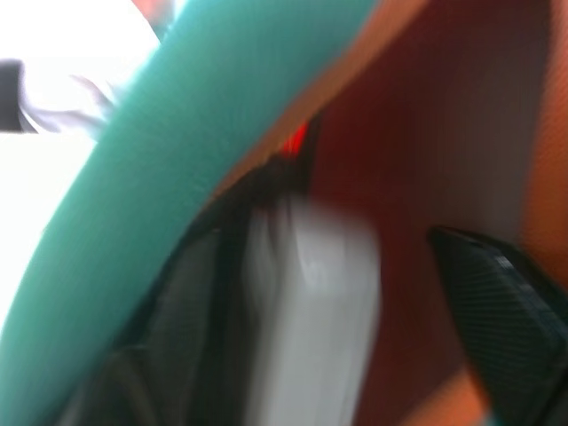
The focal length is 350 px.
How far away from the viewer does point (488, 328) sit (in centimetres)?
6.9

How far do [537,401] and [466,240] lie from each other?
33 millimetres

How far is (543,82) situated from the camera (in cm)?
6.9

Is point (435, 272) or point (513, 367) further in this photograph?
point (435, 272)

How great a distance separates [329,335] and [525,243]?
4.8 centimetres

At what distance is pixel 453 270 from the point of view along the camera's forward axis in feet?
0.27

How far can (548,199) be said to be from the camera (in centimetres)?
6.3

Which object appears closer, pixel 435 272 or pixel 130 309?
pixel 130 309

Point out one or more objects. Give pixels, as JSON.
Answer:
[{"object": "white box", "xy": [311, 311]}]

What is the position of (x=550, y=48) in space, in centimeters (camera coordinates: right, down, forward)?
(5.2, -3.2, 6.7)

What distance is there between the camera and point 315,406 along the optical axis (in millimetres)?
85

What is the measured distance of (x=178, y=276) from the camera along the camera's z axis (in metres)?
0.06

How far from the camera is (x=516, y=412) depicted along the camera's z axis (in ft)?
0.20

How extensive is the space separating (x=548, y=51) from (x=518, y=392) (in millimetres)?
65

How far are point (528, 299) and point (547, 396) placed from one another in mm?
15

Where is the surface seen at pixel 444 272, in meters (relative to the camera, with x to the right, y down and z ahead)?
(0.039, 0.014, 0.084)

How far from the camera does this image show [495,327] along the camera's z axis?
0.07 meters
